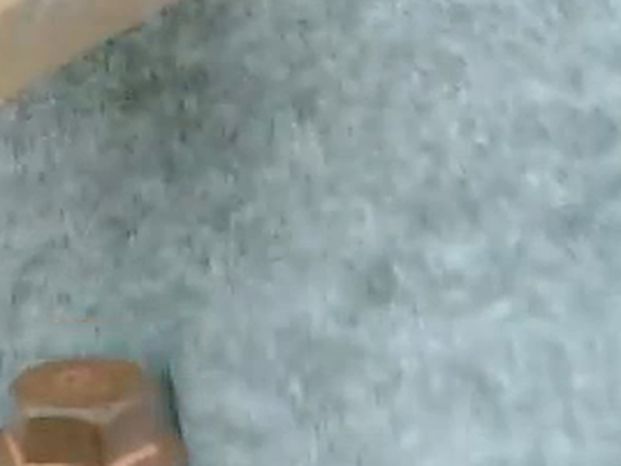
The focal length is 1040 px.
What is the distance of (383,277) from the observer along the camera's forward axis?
10.50 inches

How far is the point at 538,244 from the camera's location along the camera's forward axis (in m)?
0.280

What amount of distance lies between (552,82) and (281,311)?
0.300 feet

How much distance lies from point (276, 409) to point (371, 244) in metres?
0.047

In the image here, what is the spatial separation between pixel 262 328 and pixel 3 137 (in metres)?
0.077

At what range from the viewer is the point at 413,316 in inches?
10.55

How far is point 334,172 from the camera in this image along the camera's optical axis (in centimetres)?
26.6

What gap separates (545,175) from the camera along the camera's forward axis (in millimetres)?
282

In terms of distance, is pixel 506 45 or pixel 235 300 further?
pixel 506 45

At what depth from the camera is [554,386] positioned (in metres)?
0.277

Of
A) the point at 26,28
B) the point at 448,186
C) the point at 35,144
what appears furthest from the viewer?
the point at 448,186

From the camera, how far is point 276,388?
0.838 ft

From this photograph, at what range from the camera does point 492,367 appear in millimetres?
273

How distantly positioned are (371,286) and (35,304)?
0.083m

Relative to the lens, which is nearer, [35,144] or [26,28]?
[26,28]

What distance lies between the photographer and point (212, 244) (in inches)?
10.02

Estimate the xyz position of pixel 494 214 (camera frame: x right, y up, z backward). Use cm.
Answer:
(4.6, 0.4, -27.7)

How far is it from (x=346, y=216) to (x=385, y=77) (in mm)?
36

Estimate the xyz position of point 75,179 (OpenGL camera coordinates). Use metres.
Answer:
(-0.055, 0.013, -0.246)

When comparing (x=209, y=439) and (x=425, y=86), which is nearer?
(x=209, y=439)

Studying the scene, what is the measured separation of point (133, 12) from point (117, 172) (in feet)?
0.120

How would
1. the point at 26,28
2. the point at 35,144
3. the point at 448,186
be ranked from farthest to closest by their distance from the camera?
1. the point at 448,186
2. the point at 35,144
3. the point at 26,28

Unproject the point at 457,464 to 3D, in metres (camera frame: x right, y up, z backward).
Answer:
(0.037, -0.058, -0.267)
